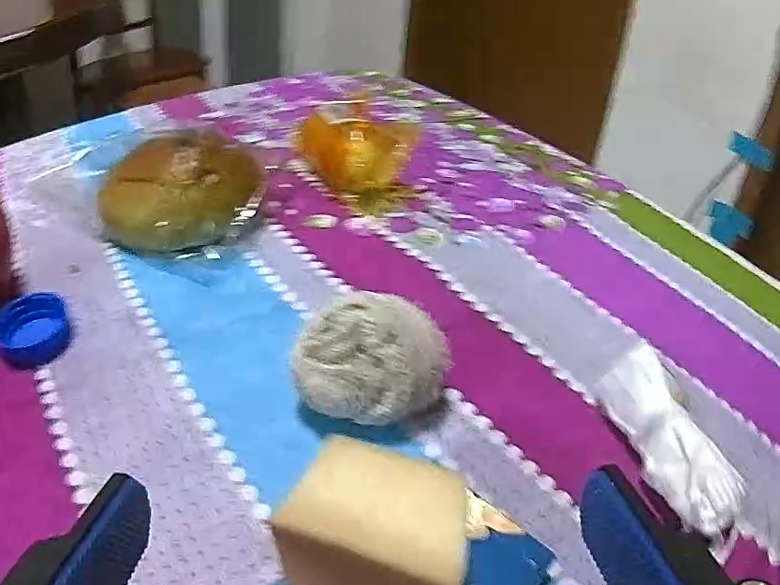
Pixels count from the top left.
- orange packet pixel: (356, 148)
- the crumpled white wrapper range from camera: 19.7 centimetres.
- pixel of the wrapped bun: (179, 188)
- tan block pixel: (371, 551)
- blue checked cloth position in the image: No blue checked cloth in this image.
